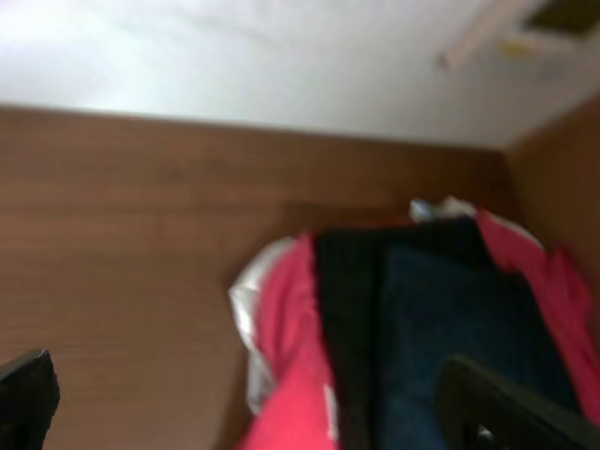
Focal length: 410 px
Prompt: how much to nudge the hand left or right for the navy garment at (449,338)
Measure in inches.
Response: Right by 7.7 inches.

Prompt: Report fingertip-to-black garment at (350,311) range. Measure in inches.
Response: 12.1 inches.

Prompt: How far does the arm still need to advance before the fingertips are even with the navy garment at (449,338) (inches)?
Response: 9.4 inches.

